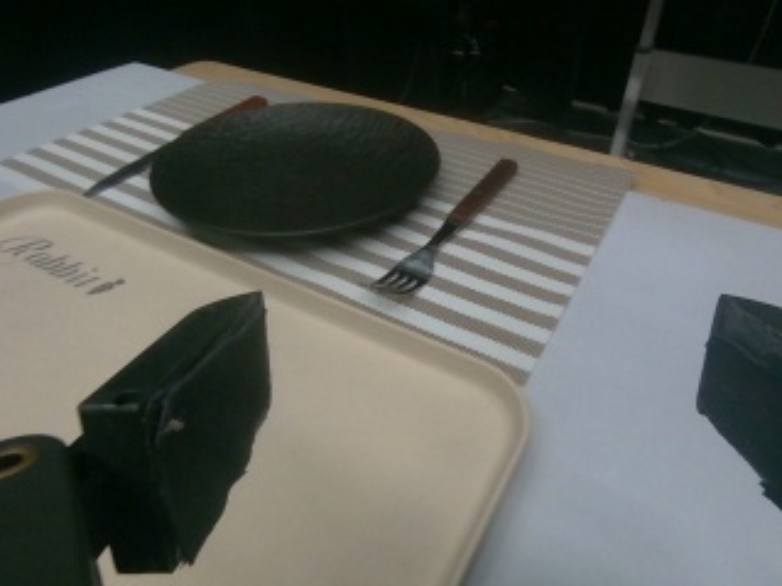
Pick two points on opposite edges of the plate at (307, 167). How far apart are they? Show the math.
True size ~ 20.3 cm
Edges: (153, 170), (437, 170)
Size in the image = 437 - 153 = 284 px
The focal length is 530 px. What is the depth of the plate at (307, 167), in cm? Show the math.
Depth = focal length * true size / size in the image = 530 * 20.3 / 284 = 37.9 cm
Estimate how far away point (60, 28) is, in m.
0.859
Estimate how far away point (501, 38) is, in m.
1.966
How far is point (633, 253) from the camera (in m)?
0.353
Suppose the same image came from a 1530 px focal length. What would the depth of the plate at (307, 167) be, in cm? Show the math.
Depth = focal length * true size / size in the image = 1530 * 20.3 / 284 = 109.4 cm
